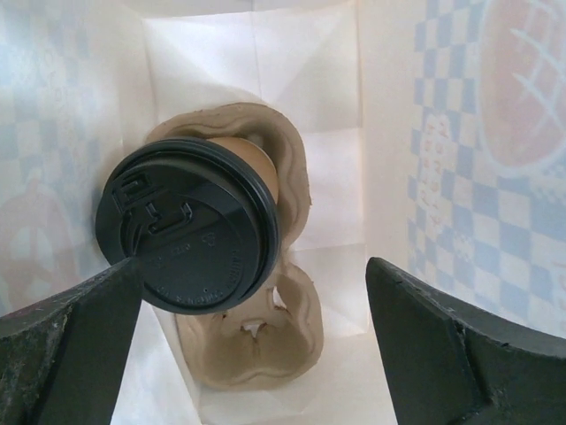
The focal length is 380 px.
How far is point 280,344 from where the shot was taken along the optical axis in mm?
314

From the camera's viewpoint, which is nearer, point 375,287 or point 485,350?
point 485,350

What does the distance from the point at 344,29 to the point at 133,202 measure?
20.5 centimetres

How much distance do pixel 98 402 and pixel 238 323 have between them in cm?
22.3

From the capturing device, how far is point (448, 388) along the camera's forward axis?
3.41 inches

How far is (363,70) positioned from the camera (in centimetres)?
27.6

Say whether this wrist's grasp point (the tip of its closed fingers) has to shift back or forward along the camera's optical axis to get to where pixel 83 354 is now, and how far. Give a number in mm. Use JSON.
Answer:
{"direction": "back", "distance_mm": 53}

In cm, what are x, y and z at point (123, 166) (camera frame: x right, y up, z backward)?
(-7.7, 2.2, -18.0)

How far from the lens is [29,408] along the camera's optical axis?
73 millimetres

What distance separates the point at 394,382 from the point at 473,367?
0.049 metres

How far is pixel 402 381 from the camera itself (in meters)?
0.114

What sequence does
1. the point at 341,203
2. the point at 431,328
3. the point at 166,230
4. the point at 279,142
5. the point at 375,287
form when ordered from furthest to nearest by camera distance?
1. the point at 341,203
2. the point at 279,142
3. the point at 166,230
4. the point at 375,287
5. the point at 431,328

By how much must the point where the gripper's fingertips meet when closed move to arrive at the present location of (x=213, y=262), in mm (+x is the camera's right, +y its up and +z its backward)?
(-23, -3, -37)

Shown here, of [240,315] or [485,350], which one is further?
[240,315]

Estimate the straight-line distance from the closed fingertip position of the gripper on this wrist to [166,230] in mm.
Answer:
58

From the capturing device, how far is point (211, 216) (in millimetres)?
179

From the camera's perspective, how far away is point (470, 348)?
3.11 inches

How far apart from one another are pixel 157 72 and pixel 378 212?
18.5cm

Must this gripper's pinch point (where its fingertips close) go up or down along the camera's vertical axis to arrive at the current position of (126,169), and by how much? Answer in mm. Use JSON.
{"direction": "up", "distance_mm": 42}

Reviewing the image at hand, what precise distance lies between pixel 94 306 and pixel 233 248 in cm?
8.6

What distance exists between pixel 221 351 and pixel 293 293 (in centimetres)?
7.7

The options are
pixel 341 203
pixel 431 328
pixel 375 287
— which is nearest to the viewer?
pixel 431 328

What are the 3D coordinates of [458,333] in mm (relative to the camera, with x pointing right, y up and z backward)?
(38, -26, -84)

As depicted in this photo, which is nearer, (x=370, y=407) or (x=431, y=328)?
(x=431, y=328)

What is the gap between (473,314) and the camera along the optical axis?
93 millimetres

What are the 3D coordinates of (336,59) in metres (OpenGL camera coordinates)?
(0.040, 0.116, -0.292)

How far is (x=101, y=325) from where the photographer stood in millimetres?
105
